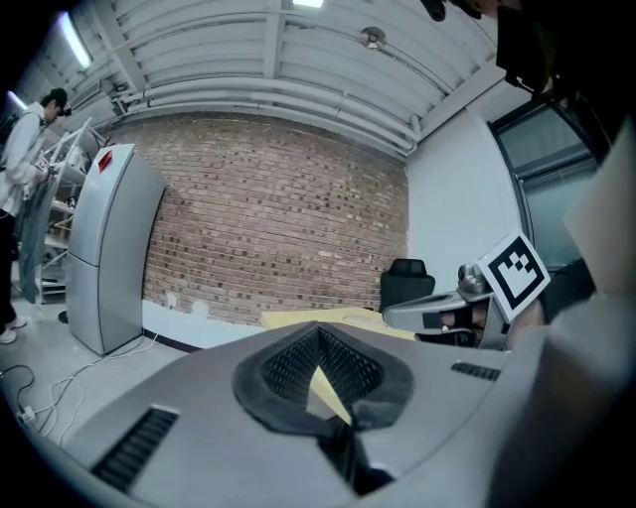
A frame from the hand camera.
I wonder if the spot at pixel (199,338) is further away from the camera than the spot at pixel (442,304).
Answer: Yes.
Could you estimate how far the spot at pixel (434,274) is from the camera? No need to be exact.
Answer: From the lens, the spot at pixel (434,274) is about 1.28 m away.
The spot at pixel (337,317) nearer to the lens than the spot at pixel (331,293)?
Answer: Yes.
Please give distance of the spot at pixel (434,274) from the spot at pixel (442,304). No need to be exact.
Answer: Going straight from the spot at pixel (434,274) to the spot at pixel (442,304) covers 1.56 m.
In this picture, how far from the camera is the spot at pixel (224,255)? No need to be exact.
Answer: The camera's distance to the spot at pixel (224,255) comes out to 1.15 m.
